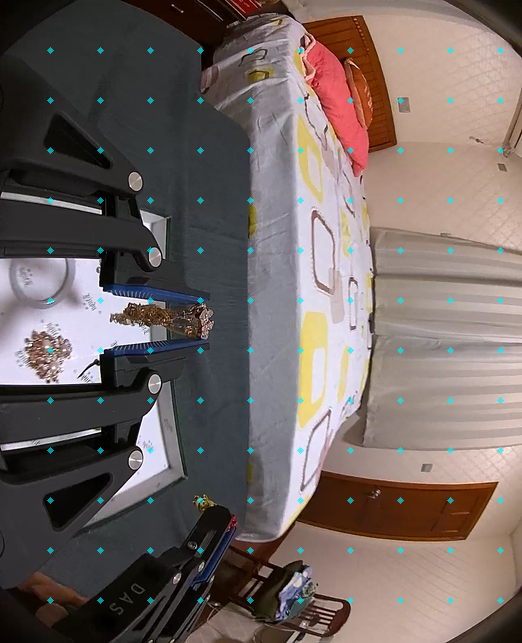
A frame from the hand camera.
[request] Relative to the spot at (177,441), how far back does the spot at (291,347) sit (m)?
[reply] 0.214 m
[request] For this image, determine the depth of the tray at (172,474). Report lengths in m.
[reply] 0.269 m
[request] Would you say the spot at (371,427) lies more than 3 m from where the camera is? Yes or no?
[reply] no
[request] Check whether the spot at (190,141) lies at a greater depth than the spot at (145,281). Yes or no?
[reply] yes
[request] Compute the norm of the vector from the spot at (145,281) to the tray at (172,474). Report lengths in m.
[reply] 0.302 m
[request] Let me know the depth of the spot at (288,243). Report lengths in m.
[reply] 0.485 m
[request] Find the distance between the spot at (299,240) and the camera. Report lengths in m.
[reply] 0.493 m
